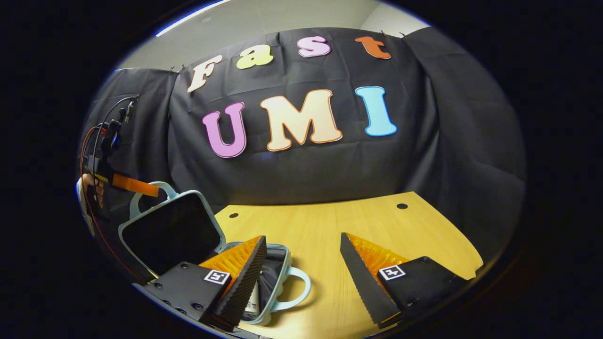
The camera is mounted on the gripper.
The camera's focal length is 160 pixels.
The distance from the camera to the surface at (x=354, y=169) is 0.721 metres.
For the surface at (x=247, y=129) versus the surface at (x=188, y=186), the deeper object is the surface at (x=188, y=186).
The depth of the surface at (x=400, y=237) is 0.408 metres.
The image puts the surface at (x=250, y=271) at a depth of 0.086 metres.
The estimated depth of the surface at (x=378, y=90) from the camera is 0.612 metres.
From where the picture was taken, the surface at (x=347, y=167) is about 0.723 metres away.
